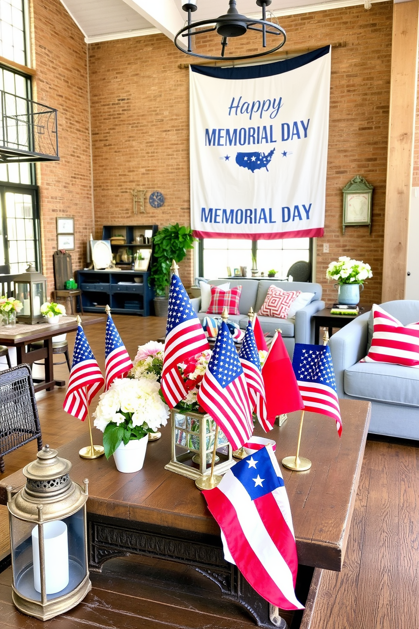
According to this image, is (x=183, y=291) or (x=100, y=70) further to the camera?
(x=100, y=70)

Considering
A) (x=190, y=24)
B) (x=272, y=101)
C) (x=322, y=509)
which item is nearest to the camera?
(x=322, y=509)

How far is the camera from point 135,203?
32.0 ft

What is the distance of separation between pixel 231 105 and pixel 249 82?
47 cm

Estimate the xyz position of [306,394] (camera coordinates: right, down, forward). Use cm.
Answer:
(36, 29, 186)

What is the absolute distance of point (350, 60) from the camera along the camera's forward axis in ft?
25.5

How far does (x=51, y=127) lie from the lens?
29.2 ft

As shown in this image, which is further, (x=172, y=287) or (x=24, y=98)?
(x=24, y=98)

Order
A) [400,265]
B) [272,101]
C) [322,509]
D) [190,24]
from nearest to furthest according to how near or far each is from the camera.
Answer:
[322,509] < [190,24] < [400,265] < [272,101]

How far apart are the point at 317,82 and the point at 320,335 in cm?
397

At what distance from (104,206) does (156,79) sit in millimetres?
2564

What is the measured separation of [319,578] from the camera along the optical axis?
166 cm

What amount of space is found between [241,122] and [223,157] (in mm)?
637

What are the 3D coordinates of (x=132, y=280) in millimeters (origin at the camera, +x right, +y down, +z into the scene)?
(-1473, -645, 9719)

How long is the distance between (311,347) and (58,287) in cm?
800

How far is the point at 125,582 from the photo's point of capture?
1.64 m

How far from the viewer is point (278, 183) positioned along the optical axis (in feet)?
27.7

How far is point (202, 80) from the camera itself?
873cm

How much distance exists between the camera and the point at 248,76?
840 cm

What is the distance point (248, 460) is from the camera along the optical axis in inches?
57.8

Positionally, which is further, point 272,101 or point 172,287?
point 272,101

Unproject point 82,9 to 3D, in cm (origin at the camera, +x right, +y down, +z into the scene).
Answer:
(-226, -543, 901)

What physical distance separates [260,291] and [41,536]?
5642mm
